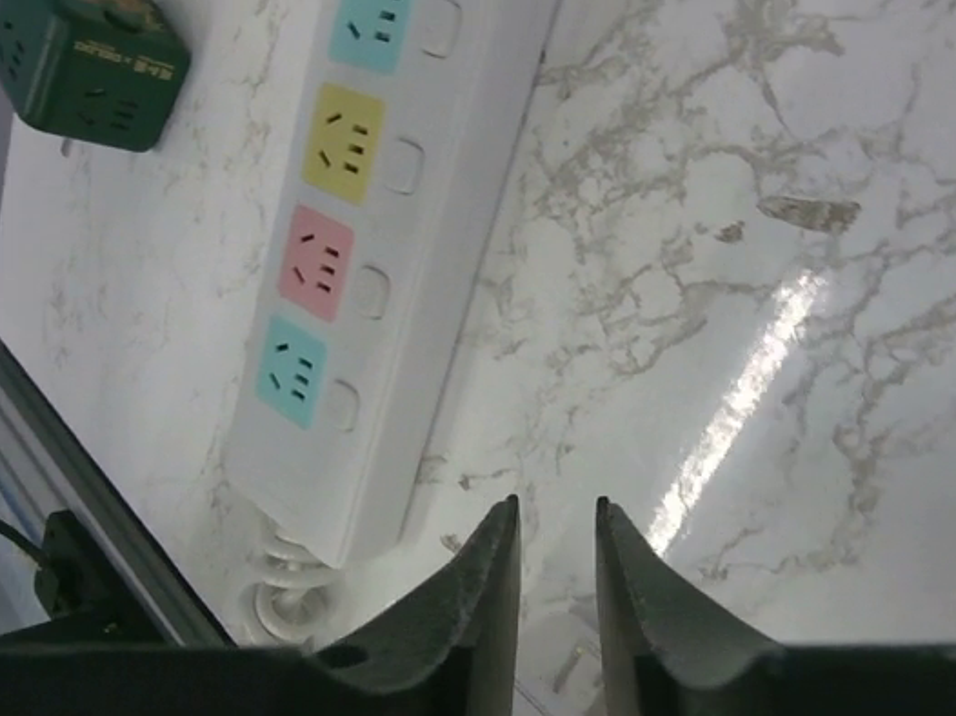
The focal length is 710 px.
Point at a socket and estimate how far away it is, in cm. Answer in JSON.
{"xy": [346, 119], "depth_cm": 23.5}
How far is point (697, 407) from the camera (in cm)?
20.9
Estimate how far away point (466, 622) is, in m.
0.085
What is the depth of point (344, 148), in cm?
23.7
